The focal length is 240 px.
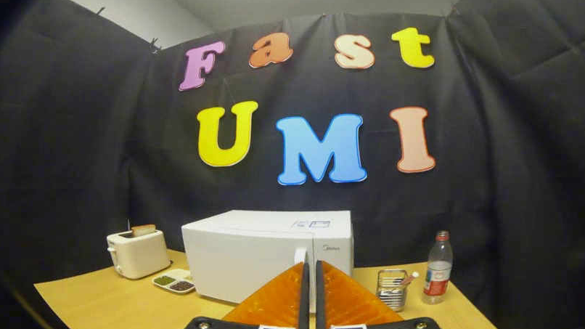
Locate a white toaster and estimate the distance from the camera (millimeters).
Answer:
(136, 253), 591 millimeters

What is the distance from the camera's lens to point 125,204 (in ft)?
3.280

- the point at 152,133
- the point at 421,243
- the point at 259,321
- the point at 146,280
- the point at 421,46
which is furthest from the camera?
the point at 152,133

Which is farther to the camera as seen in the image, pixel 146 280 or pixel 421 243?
pixel 421 243

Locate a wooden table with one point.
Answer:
(115, 316)

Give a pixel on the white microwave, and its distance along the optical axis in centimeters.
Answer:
[268,253], 44.4 centimeters

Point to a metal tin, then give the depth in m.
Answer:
(391, 288), 0.422 m

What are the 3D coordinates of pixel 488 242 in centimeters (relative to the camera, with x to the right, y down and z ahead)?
(75.6, 35.1, 64.5)

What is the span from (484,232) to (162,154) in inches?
57.94

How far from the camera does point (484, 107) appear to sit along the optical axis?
2.297 ft

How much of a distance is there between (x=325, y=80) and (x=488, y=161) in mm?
775

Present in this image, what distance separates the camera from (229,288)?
0.470 m

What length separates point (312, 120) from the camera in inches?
36.28

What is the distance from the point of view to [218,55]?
1108mm

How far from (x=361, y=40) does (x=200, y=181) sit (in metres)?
1.044

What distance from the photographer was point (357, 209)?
829 mm

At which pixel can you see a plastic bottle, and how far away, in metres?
[438,267], 0.386 metres

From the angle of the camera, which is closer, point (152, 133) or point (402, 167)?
point (402, 167)

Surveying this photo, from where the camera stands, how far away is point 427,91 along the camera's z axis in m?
0.845

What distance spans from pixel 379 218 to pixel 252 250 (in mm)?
532

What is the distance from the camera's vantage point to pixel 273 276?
44.1 cm

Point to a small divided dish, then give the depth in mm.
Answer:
(174,281), 583 mm

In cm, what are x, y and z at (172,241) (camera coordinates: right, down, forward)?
(-57.5, 40.5, 96.5)
